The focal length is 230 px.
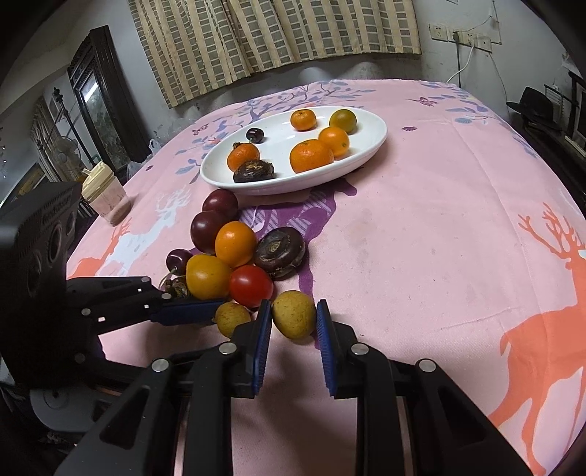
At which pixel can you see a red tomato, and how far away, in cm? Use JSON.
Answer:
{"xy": [251, 286], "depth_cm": 14.5}

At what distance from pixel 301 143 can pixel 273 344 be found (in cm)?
19.0

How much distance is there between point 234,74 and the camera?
2.508 feet

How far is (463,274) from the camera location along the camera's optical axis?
0.125m

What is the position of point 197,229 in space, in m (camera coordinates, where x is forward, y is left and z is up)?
(0.189, 0.087, 0.018)

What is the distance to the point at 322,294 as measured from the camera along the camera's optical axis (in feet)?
0.498

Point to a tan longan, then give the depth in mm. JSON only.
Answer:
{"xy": [232, 318], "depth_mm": 136}

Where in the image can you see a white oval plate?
(370, 147)

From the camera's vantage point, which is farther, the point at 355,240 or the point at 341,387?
the point at 355,240

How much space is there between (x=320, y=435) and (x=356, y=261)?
0.391ft

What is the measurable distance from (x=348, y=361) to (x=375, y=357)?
0.010 metres

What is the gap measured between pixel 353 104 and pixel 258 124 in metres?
0.208

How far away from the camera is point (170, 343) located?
153 mm

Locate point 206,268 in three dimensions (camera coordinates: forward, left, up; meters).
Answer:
(0.155, 0.064, -0.014)

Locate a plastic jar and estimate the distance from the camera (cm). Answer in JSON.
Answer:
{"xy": [104, 198], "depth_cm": 30.6}

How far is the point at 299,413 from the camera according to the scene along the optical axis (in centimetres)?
10.3

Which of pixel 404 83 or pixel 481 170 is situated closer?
pixel 481 170

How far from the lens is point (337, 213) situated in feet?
0.653

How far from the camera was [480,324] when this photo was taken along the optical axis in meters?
0.099

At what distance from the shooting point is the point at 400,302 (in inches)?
5.13

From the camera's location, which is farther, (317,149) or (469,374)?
(317,149)
